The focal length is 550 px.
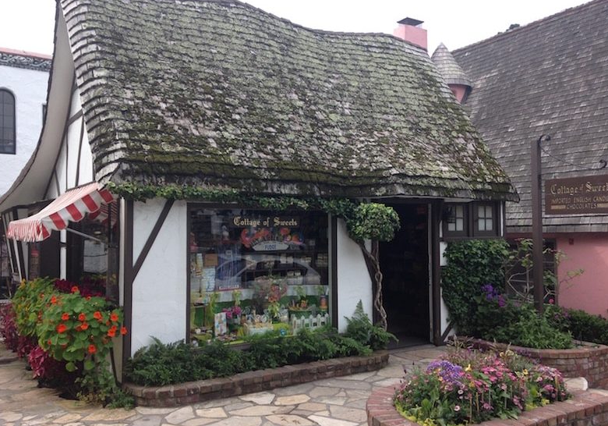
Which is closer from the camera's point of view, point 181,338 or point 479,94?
point 181,338

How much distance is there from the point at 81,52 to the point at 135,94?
1050 millimetres

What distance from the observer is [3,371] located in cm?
849

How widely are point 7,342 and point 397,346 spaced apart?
22.6 feet

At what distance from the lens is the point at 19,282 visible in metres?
13.0

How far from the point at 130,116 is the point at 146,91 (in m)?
0.65

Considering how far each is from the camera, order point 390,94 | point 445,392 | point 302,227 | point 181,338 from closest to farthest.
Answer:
1. point 445,392
2. point 181,338
3. point 302,227
4. point 390,94

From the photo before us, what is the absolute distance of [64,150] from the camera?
32.2 ft

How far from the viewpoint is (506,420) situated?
15.4 ft

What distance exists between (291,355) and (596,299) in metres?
6.85

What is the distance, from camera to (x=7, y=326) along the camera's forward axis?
951 centimetres

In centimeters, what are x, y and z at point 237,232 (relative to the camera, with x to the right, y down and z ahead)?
(-94, 28, 775)

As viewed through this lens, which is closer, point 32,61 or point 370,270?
point 370,270

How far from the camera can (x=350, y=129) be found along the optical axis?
9.29 m

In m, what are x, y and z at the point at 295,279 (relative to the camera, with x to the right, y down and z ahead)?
(-0.14, 1.01, 8.31)

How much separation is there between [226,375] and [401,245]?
520 cm

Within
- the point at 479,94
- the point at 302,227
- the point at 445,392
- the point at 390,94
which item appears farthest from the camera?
the point at 479,94

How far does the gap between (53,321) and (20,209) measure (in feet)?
21.3

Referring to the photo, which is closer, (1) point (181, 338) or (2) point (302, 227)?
(1) point (181, 338)

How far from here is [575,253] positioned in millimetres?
11211

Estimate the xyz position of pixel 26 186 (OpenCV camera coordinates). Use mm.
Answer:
(-5565, -539, 10985)

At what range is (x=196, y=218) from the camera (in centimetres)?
735

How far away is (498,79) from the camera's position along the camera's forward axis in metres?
16.1
